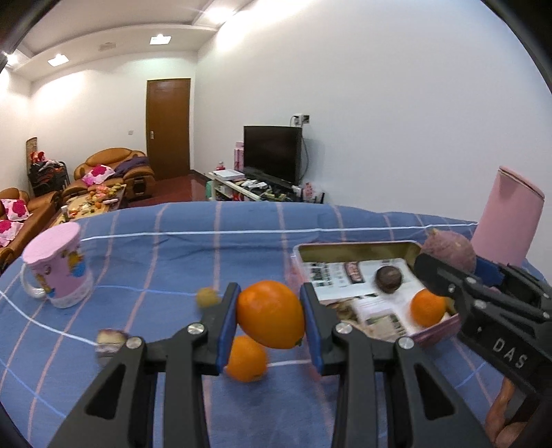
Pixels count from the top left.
Taking depth into account, the surface at (219, 184) and the surface at (325, 254) are 6.8ft apart.
Taking depth into account, the surface at (154, 129) and the surface at (198, 114) are 2.9ft apart.
Taking depth into account, the surface at (185, 308) and the surface at (254, 363) are 0.4ft apart.
Looking at the surface at (254, 363) and the surface at (185, 308), what sits nearer the lens is the surface at (254, 363).
Depth-wise, the surface at (185, 169) exceeds the surface at (325, 254) by 12.1ft.
Measured from the camera, the surface at (154, 129) is 10.5ft away.
